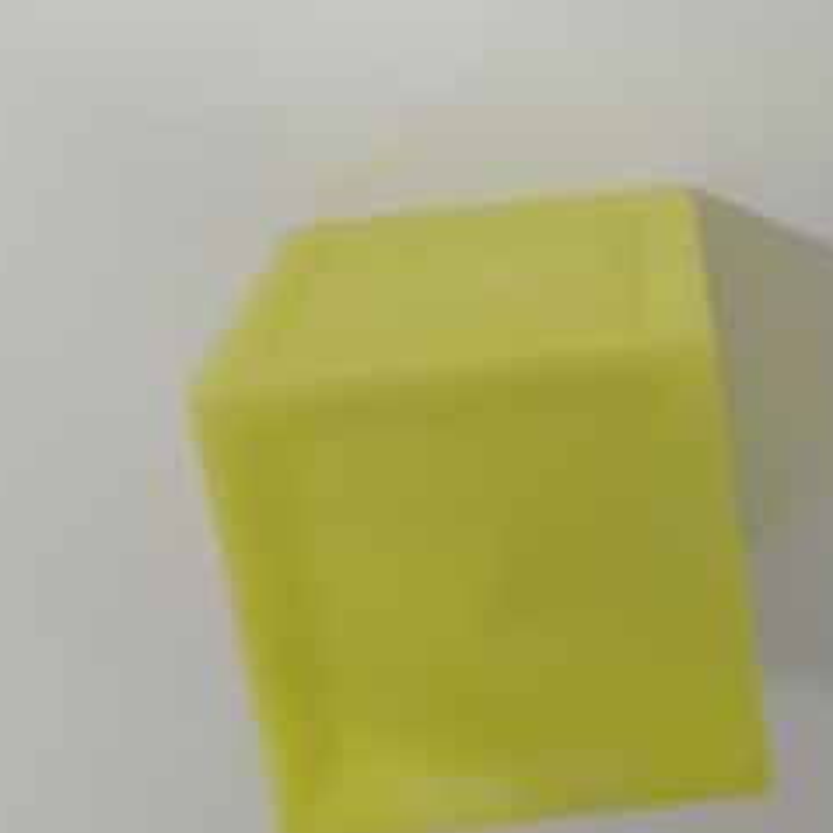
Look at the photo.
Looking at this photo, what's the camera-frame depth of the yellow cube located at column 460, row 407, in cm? 18 centimeters
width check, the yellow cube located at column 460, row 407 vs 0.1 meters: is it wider No
